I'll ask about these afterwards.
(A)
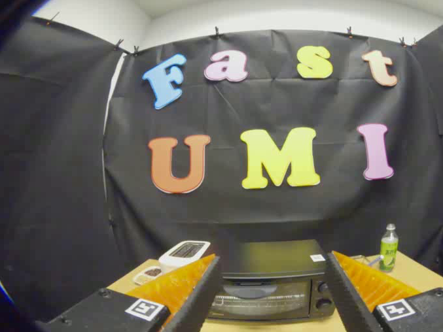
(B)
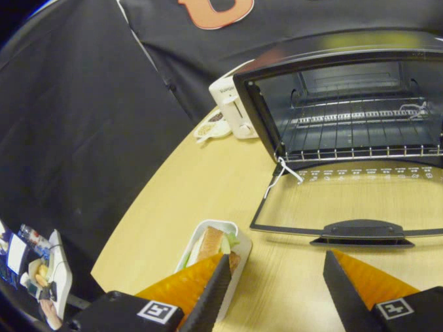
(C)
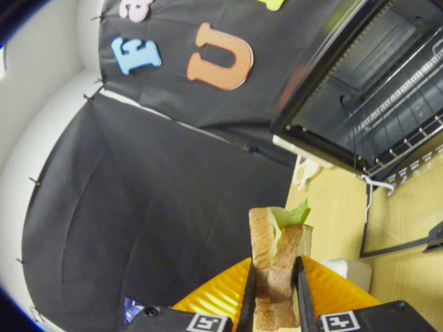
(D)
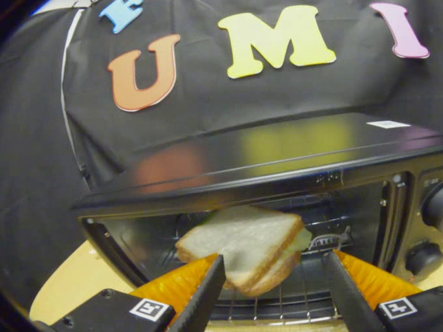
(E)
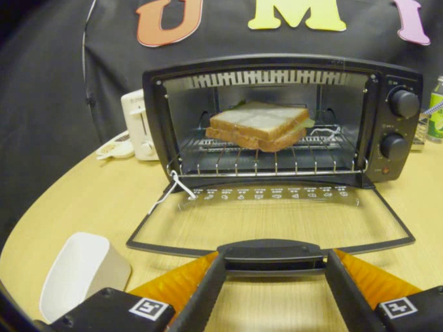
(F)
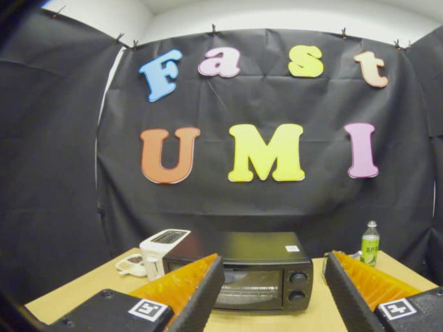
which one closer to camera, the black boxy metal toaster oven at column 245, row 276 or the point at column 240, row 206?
black boxy metal toaster oven at column 245, row 276

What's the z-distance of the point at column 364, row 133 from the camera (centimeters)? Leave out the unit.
83.6

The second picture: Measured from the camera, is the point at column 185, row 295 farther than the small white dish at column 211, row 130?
No

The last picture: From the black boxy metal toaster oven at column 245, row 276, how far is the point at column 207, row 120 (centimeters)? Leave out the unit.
84.9

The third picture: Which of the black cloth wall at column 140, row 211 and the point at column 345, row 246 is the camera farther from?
black cloth wall at column 140, row 211

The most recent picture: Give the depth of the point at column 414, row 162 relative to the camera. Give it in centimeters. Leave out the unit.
72.8

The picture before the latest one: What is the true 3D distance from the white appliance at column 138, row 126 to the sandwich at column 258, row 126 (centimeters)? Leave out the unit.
23.3

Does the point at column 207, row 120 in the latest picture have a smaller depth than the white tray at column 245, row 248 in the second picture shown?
No

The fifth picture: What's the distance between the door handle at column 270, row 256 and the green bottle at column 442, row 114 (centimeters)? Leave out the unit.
53.1

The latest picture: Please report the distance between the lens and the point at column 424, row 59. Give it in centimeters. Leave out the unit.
65.5

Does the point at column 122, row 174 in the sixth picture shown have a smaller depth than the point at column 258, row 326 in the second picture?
No

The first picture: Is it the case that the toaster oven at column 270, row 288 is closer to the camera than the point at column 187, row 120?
Yes

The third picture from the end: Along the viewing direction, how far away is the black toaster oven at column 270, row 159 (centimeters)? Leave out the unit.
12.2

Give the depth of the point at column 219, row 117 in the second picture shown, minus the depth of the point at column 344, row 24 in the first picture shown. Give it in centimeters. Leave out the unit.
-30.2

